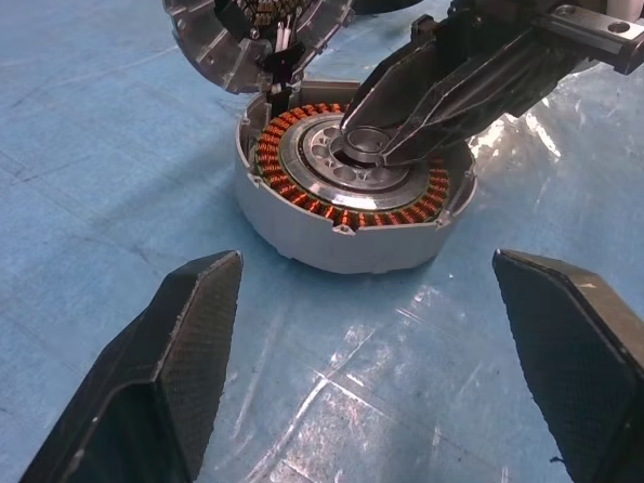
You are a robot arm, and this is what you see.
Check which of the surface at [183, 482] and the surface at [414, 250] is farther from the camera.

The surface at [414, 250]

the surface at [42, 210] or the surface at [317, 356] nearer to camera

The surface at [317, 356]

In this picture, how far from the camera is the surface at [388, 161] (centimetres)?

15.7 centimeters

